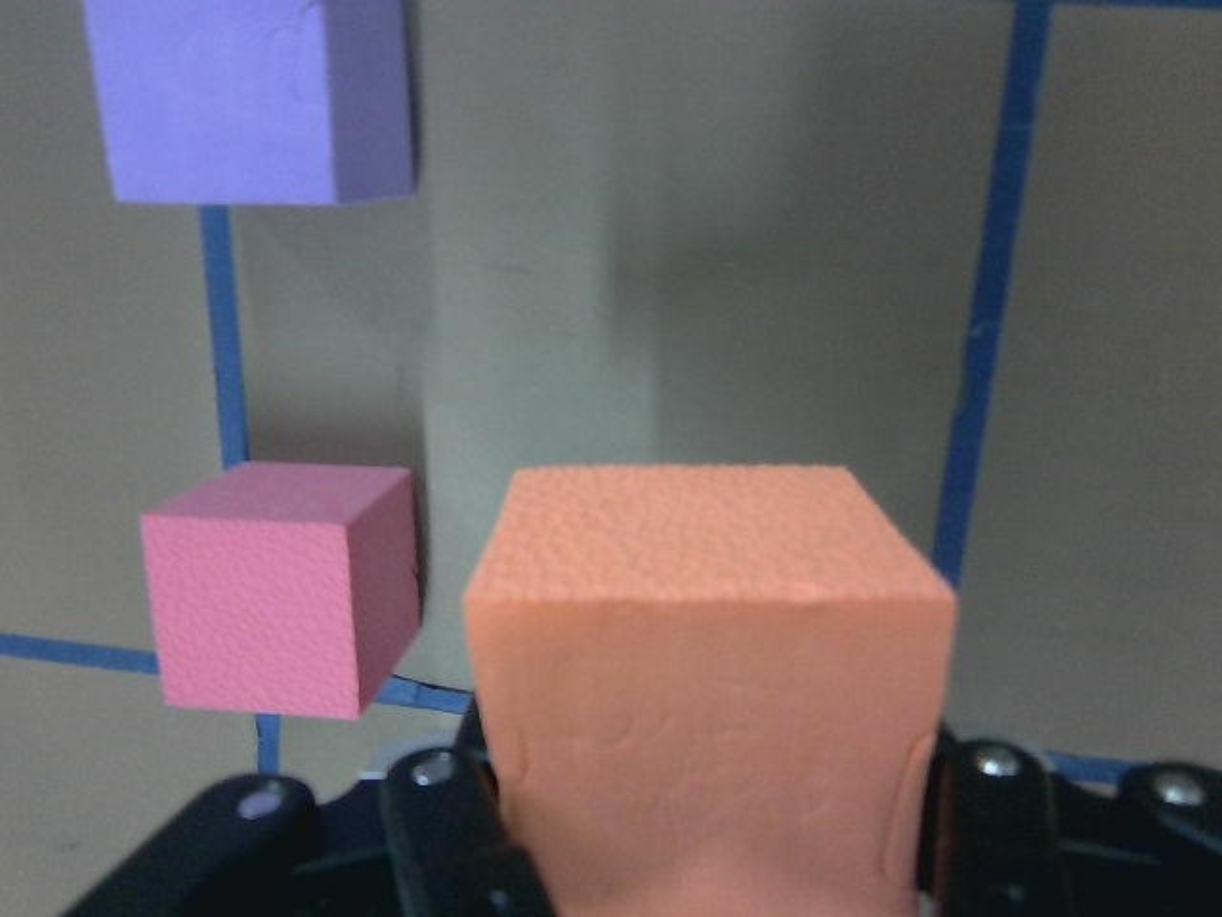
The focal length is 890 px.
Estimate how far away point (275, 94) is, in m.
0.212
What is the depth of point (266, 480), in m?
0.287
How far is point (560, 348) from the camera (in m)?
0.285
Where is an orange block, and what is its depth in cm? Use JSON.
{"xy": [711, 648], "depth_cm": 10.8}
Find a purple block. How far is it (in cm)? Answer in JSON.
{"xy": [235, 100], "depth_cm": 21.3}
